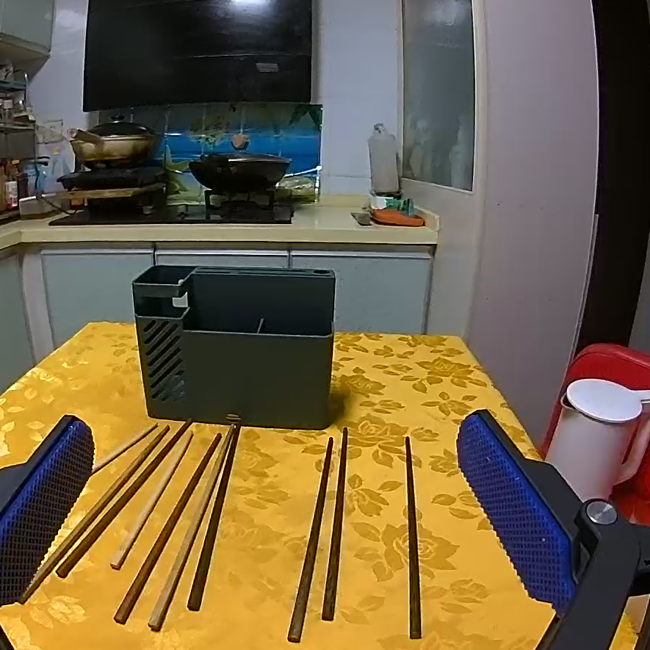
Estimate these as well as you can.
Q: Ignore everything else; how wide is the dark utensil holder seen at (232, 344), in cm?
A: 20 centimeters.
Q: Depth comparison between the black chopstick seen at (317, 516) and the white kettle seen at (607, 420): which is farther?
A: The white kettle.
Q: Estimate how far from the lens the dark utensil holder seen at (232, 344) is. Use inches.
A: 18 inches.
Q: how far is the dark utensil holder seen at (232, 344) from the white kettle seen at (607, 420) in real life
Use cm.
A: 52 centimeters.
